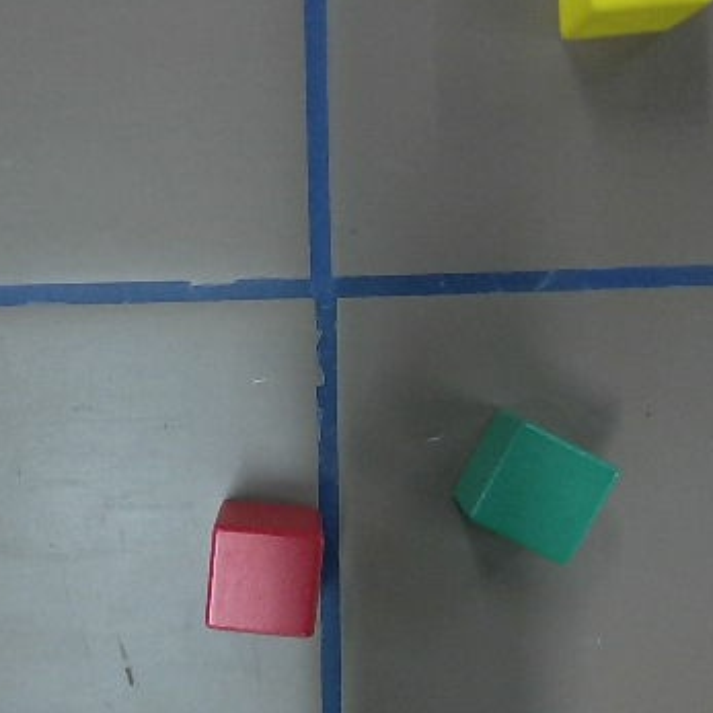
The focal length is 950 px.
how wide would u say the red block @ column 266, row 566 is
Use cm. 4.8 cm
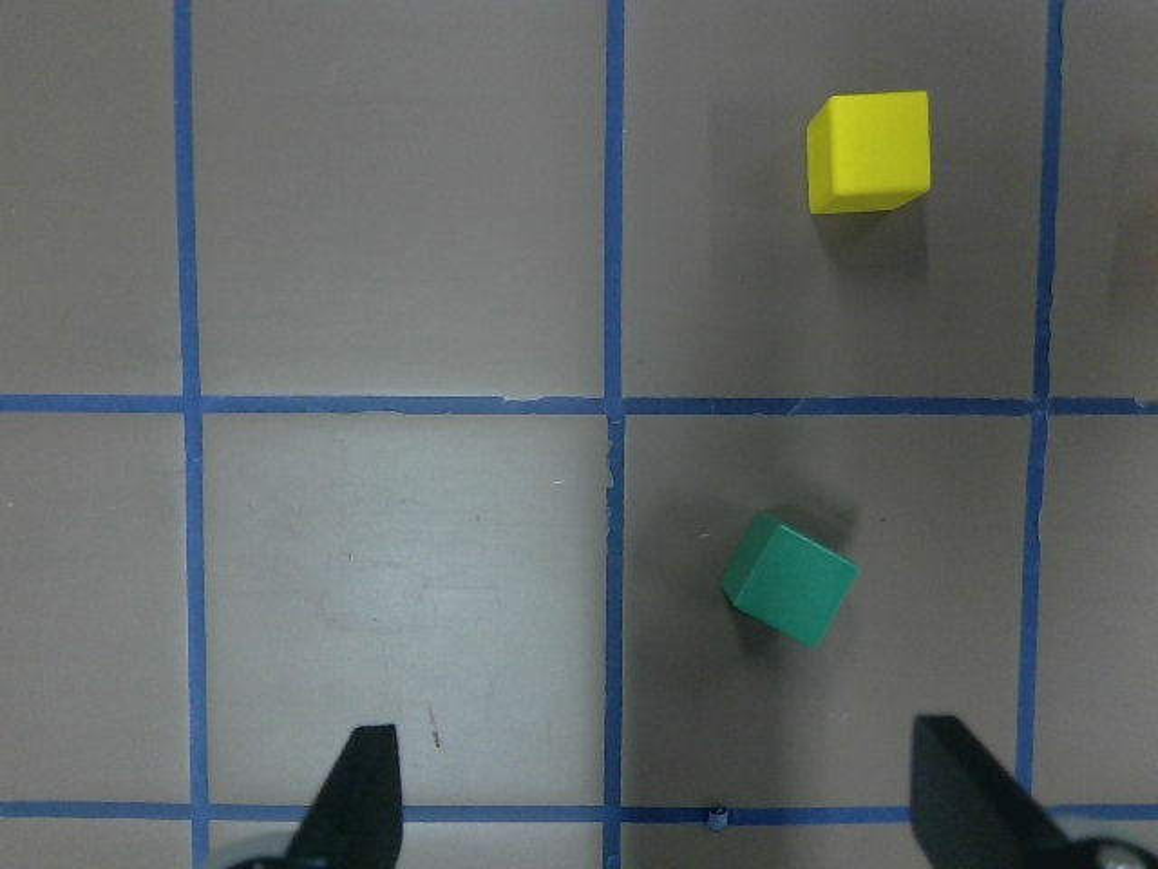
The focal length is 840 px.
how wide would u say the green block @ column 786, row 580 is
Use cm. 6.1 cm
